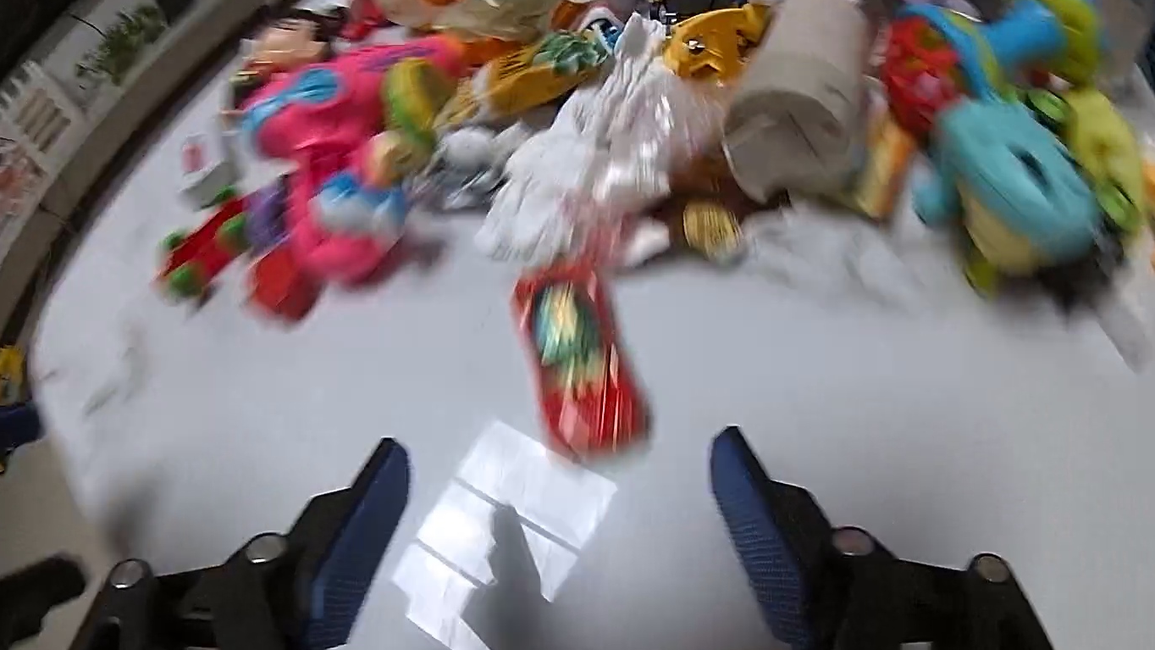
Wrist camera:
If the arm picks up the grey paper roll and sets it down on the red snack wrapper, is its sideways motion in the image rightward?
no
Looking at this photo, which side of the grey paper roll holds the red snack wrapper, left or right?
left
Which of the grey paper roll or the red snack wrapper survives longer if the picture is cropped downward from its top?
the red snack wrapper
